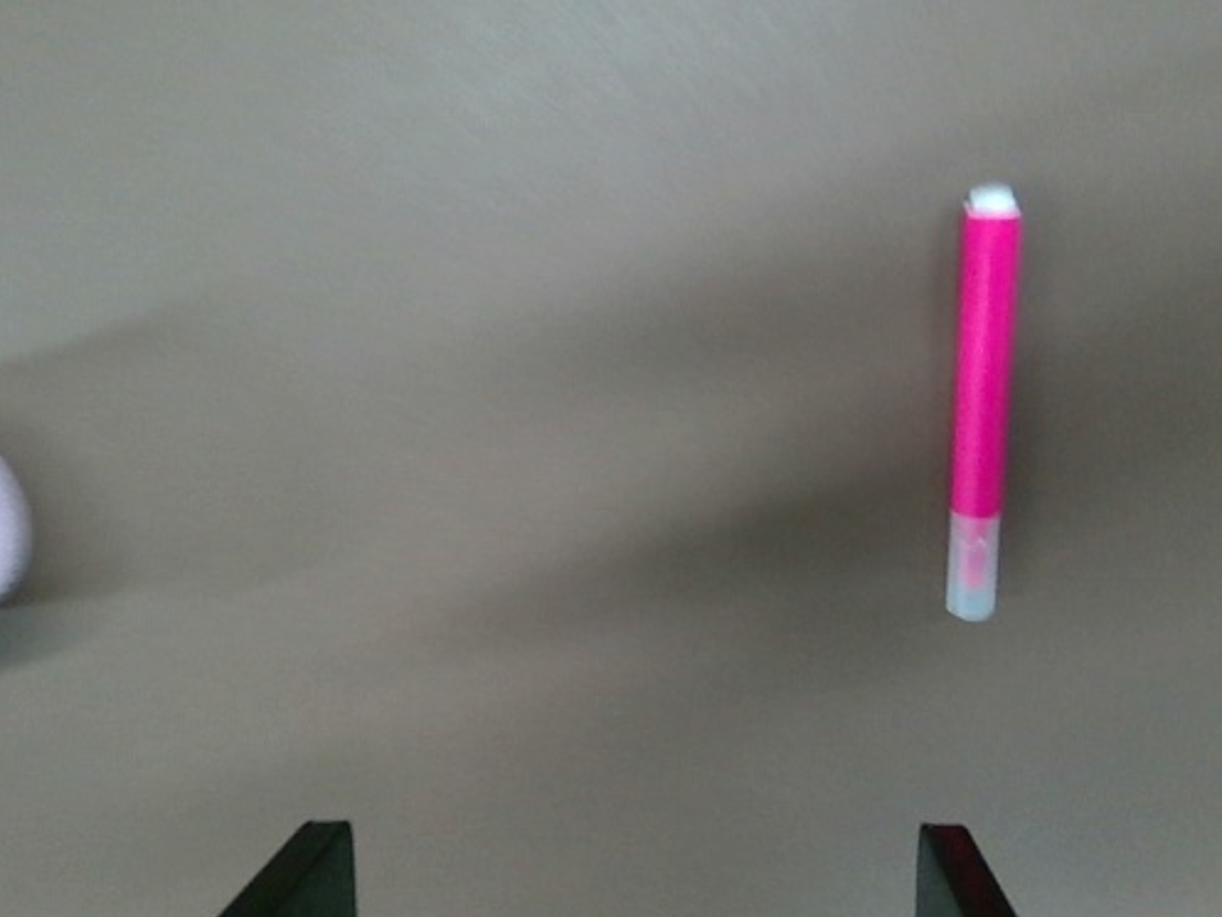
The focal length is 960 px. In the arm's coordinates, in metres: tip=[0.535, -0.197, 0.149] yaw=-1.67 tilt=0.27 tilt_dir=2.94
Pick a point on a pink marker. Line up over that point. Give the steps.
Pink marker: pixel (991, 228)
Where the gripper would land: (679, 512)
Offset right in the picture ~ 0.091 m
Offset up in the picture ~ 0.088 m
Picture right, in the arm's axes = (cos(yaw), sin(yaw)) = (cos(-1.67), sin(-1.67)) = (-0.099, -0.995)
Picture up, in the arm's axes = (-sin(yaw), cos(yaw)) = (0.995, -0.099)
Move = offset right * picture right + offset up * picture up = 0.091 * (-0.099, -0.995) + 0.088 * (0.995, -0.099) = (0.079, -0.099) m
Goal = tip + move = (0.535, -0.197) + (0.079, -0.099) = (0.614, -0.296) m
Length of the move = sqrt(0.079**2 + (-0.099)**2) = 0.127 m
Already lined up (within 0.02 m)? 0.127 >= 0.02, so no
